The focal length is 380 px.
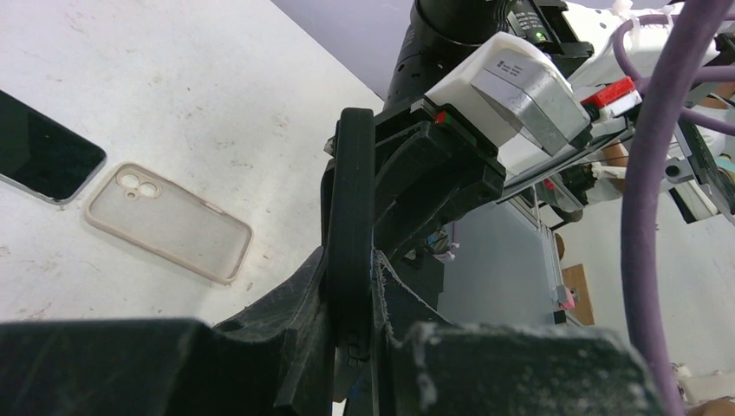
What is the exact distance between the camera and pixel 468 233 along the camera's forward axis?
773mm

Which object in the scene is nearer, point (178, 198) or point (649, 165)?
point (649, 165)

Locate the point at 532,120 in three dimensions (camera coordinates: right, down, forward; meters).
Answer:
(0.072, -0.040, 0.161)

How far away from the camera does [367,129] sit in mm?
119

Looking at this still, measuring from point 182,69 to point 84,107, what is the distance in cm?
13.8

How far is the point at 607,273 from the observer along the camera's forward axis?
2528 millimetres

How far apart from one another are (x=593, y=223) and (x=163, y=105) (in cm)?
298.2

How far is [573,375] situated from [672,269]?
304.7 centimetres

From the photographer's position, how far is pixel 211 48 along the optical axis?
0.53 m

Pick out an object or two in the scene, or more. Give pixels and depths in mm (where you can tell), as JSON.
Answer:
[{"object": "phone case", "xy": [351, 200], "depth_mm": 106}, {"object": "white block", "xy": [475, 93], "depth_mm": 184}, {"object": "spare phone", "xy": [39, 148], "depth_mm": 328}, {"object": "clear case", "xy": [167, 221]}]

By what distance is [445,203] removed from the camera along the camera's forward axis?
0.23 meters

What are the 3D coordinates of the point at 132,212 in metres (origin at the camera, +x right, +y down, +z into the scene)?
(-0.225, 0.000, 0.359)

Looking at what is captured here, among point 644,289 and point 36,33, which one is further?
point 36,33

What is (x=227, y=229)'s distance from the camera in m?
0.42

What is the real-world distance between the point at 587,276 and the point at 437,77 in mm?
2863

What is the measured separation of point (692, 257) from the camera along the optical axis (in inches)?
90.60

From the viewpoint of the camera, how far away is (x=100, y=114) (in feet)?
1.26

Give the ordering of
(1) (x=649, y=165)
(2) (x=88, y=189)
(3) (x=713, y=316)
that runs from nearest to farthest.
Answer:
(1) (x=649, y=165), (2) (x=88, y=189), (3) (x=713, y=316)
